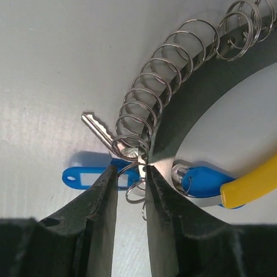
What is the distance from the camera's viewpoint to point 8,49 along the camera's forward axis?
141 millimetres

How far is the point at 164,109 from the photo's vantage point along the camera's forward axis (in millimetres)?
151

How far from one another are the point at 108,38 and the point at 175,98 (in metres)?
0.048

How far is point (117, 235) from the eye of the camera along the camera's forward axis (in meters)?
0.194

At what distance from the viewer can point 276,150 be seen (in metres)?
0.162

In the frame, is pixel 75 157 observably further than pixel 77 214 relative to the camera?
Yes

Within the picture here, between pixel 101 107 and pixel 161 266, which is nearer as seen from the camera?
pixel 161 266

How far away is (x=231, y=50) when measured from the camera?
0.137 m

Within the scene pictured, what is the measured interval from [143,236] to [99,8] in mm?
154

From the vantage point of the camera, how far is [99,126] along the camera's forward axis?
0.519 feet

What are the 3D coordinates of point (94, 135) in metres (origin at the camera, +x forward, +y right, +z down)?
(0.161, -0.027, -0.002)

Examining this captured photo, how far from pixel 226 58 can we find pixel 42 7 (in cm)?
9.8

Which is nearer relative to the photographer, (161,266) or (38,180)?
(161,266)

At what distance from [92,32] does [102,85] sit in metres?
0.028

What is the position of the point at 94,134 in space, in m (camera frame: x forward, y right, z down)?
(0.160, -0.027, -0.002)

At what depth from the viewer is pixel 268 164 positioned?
163 mm

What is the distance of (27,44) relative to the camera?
14.0cm
